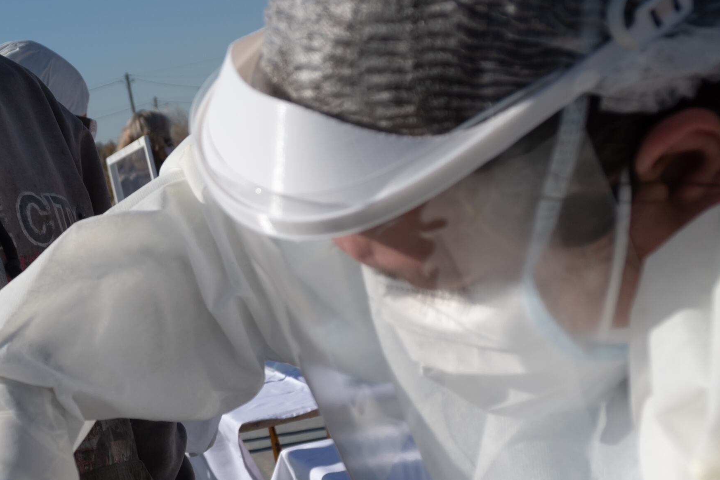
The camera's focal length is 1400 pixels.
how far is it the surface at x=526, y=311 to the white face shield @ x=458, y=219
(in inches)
Roughly 2.5 in

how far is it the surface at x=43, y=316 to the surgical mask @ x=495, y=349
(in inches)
Roughly 12.6 in

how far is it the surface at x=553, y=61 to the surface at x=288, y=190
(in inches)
Roughly 5.5 in

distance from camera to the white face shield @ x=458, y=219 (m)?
Roughly 0.705 m

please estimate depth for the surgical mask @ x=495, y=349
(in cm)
Roughly 75.2 cm

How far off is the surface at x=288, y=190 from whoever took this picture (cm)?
Roughly 70.3 cm

